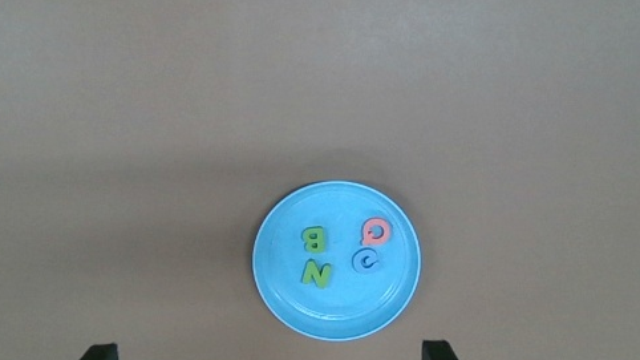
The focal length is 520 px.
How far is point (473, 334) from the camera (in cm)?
64.1
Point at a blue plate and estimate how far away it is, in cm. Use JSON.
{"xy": [288, 300], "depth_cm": 63.3}
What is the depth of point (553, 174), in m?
0.61
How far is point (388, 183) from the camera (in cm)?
61.3
